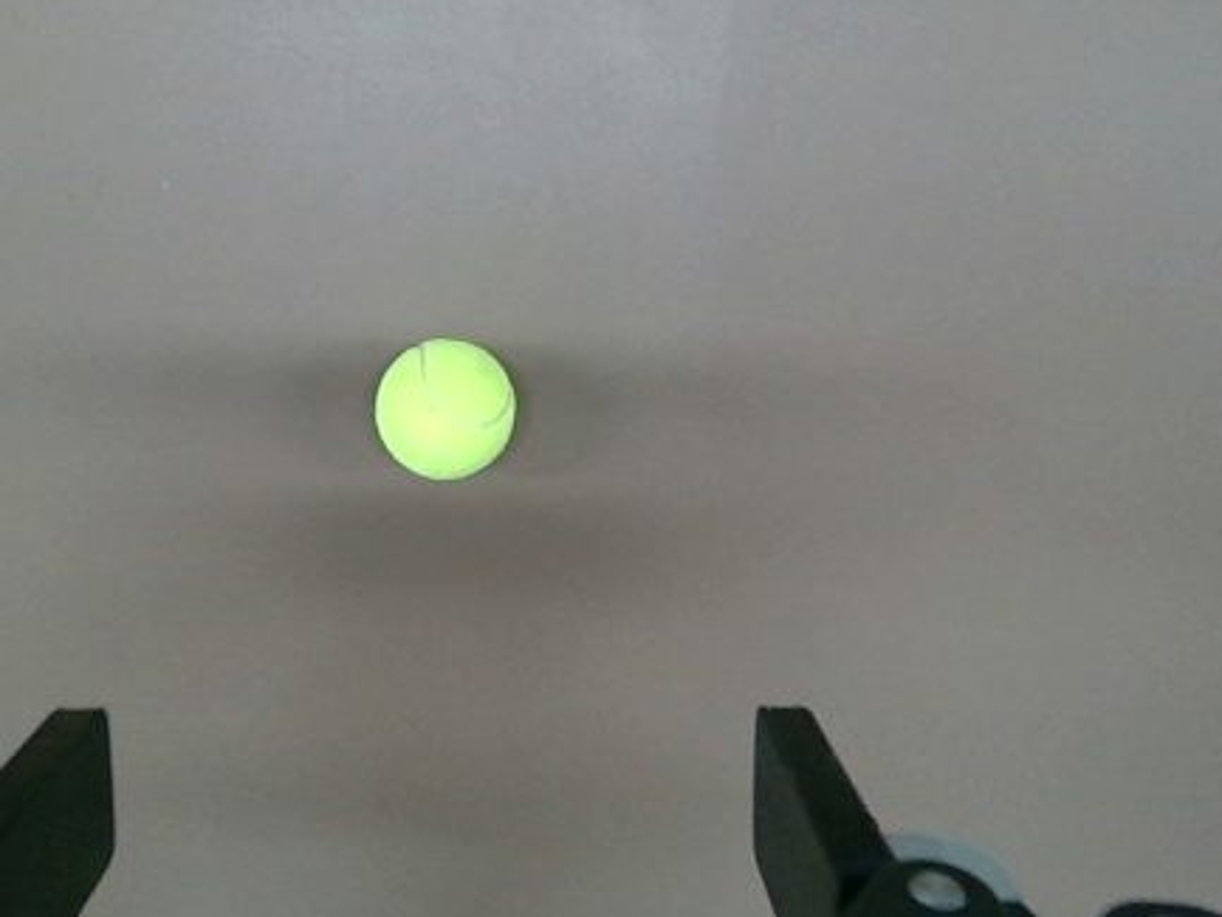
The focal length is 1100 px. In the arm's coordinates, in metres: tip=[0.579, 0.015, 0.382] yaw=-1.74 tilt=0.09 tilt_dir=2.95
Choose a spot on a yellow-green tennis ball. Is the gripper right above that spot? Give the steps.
Yellow-green tennis ball: pixel (444, 396)
Spot straight below the gripper: (486, 308)
Error right in the image: about -0.016 m
Error up in the image: about -0.024 m
Image right, in the arm's axes = (cos(yaw), sin(yaw)) = (cos(-1.74), sin(-1.74)) = (-0.168, -0.986)
Image up, in the arm's axes = (-sin(yaw), cos(yaw)) = (0.986, -0.168)
Move = error right * image right + error up * image up = -0.016 * (-0.168, -0.986) + (-0.024) * (0.986, -0.168) = (-0.021, 0.020) m
New position = tip + move = (0.579, 0.015) + (-0.021, 0.020) = (0.558, 0.035) m
Length of the move = sqrt((-0.021)^2 + 0.020^2) = 0.029 m
Lined up (within 0.02 m)? 0.029 >= 0.02, so no
